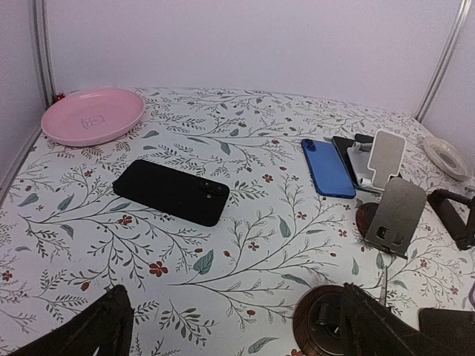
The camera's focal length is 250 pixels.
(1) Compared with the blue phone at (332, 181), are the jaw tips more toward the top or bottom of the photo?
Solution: Bottom.
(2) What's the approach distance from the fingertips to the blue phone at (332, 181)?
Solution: 28.2 cm.
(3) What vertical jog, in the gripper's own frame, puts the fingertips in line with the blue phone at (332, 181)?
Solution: 8.8 cm down.
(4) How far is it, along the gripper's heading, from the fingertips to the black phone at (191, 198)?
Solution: 20.8 cm.
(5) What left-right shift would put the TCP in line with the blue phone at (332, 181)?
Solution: 15.4 cm to the right.
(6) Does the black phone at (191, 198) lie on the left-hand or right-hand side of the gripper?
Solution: Left.
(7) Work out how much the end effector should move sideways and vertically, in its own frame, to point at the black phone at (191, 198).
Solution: 5.5 cm to the left; 7.4 cm down.
